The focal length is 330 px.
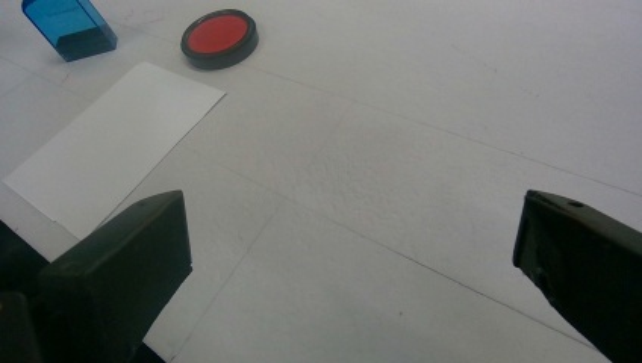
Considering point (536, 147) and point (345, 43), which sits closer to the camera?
point (536, 147)

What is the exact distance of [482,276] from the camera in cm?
16.9

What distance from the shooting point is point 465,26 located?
0.27 meters

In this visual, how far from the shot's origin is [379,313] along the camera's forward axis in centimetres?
16.7

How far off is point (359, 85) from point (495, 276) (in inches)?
6.32

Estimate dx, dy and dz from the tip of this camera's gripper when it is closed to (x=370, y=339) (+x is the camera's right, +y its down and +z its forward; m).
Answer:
(0.016, 0.071, 0.049)

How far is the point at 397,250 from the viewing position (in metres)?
0.18

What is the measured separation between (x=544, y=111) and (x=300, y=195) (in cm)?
17.2

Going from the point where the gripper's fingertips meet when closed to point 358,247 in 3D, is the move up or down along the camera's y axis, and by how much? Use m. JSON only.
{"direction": "down", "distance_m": 0.031}

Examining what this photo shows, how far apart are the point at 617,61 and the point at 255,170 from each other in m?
0.27

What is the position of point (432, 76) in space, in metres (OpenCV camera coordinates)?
(0.085, -0.079, 0.249)

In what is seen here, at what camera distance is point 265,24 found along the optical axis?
312 millimetres

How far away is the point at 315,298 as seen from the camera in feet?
0.57

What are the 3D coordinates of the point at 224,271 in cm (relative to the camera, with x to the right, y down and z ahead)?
(-5.5, 5.2, 18.9)

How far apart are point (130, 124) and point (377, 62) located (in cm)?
20.4

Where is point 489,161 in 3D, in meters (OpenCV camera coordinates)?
(0.106, -0.012, 0.204)

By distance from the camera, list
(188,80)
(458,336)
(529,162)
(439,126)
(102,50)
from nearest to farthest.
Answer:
(458,336), (529,162), (439,126), (188,80), (102,50)

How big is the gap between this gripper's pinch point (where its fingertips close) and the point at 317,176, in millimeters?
104

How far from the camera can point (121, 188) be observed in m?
0.23

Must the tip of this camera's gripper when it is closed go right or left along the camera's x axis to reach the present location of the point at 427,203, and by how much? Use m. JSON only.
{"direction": "right", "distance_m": 0.055}

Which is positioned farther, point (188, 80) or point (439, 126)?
point (188, 80)

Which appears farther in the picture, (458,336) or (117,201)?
(117,201)

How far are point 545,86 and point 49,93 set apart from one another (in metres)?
0.41

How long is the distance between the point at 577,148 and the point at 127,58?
37.2cm

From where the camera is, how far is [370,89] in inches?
9.82

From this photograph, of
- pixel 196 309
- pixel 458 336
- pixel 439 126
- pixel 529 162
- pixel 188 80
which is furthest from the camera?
pixel 188 80

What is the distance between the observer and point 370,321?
0.17 metres
